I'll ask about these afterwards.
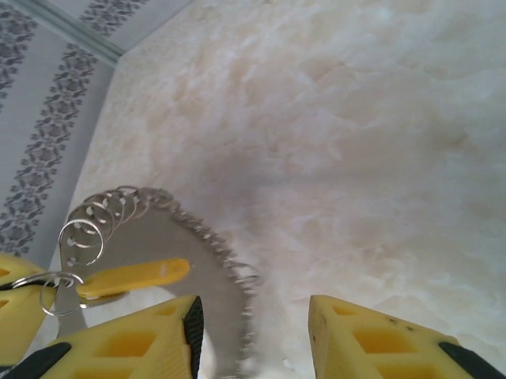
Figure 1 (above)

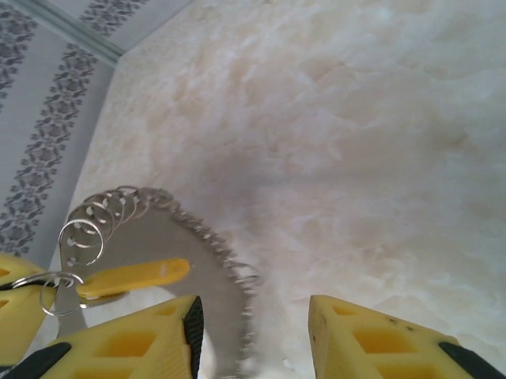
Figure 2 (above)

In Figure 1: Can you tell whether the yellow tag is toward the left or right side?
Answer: left
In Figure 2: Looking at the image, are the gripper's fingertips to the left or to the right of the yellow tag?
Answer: right
